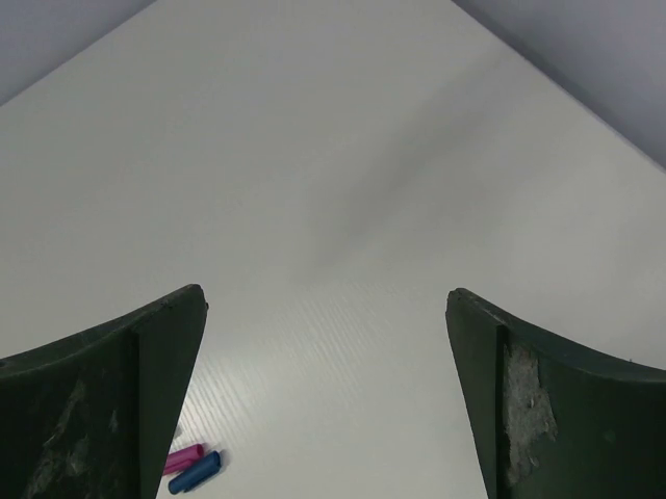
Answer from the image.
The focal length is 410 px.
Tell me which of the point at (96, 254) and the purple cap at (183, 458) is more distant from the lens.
The point at (96, 254)
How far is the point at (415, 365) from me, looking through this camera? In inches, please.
Roughly 12 inches
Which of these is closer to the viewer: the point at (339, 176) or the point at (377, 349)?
The point at (377, 349)
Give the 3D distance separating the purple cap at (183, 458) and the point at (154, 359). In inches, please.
Roughly 9 inches
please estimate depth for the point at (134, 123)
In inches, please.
Roughly 17 inches
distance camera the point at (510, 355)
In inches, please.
Roughly 4 inches
